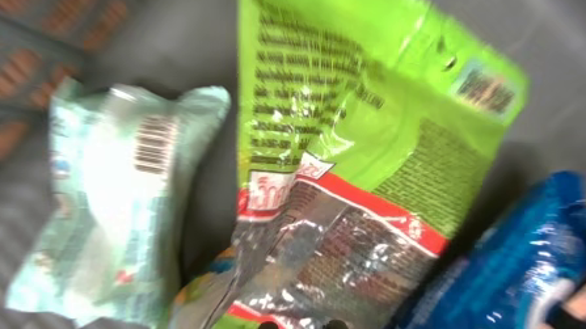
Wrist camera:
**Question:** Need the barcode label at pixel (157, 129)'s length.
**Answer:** 2.5 cm

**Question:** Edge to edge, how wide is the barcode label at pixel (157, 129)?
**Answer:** 1.6 cm

